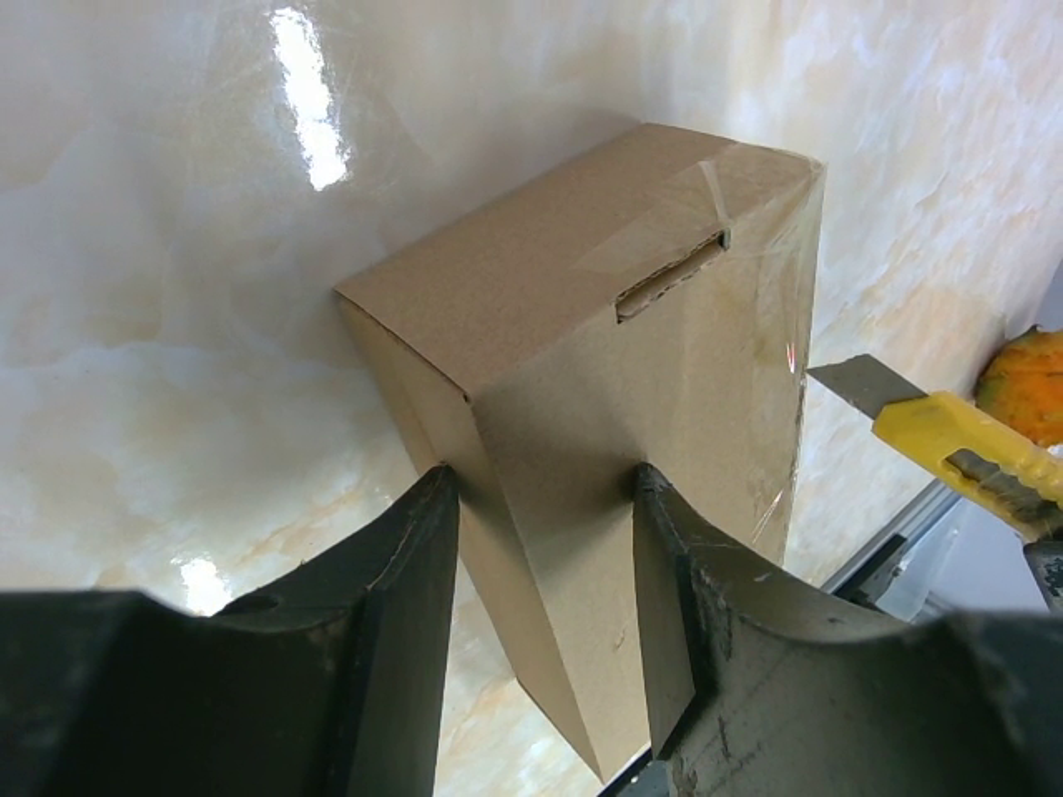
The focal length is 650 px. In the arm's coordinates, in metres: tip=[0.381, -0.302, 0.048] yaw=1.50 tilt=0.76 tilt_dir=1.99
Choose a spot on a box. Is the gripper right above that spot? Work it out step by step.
Box: pixel (615, 317)
Going straight down, the gripper lands at: (544, 483)
Offset right in the image: about 0.002 m
Offset up in the image: about 0.047 m
Image right, in the arm's axes = (cos(yaw), sin(yaw)) = (cos(1.50), sin(1.50)) = (0.071, 0.997)
Image up, in the arm's axes = (-sin(yaw), cos(yaw)) = (-0.997, 0.071)
Move = offset right * image right + offset up * image up = 0.002 * (0.071, 0.997) + 0.047 * (-0.997, 0.071) = (-0.047, 0.005) m
Target = tip + move = (0.381, -0.302) + (-0.047, 0.005) = (0.334, -0.297) m
Length of the move = sqrt((-0.047)^2 + 0.005^2) = 0.047 m
Lined up (within 0.02 m)? 0.047 >= 0.02, so no
